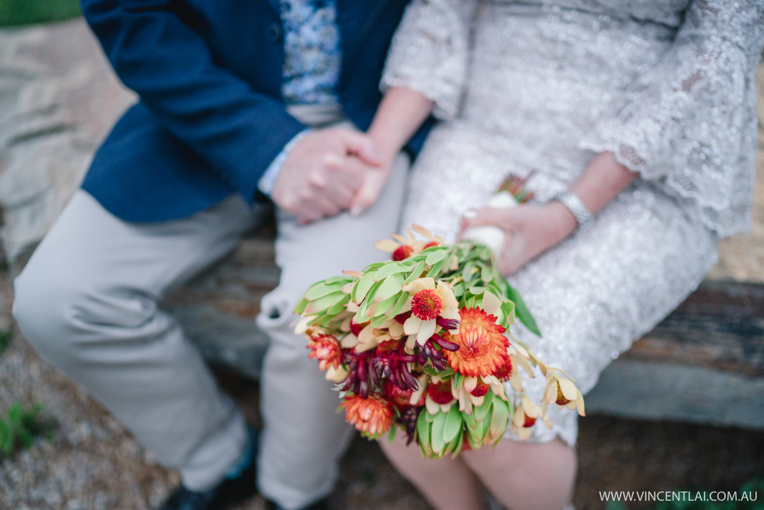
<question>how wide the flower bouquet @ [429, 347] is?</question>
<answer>About 32.0 centimetres</answer>
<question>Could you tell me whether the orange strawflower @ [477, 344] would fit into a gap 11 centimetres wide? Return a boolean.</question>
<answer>True</answer>
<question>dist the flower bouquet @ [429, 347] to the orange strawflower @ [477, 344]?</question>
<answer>About 5.0 centimetres</answer>
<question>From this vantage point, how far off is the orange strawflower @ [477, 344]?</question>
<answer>About 50.0 centimetres</answer>
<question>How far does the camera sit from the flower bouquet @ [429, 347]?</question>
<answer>About 52.4 centimetres</answer>
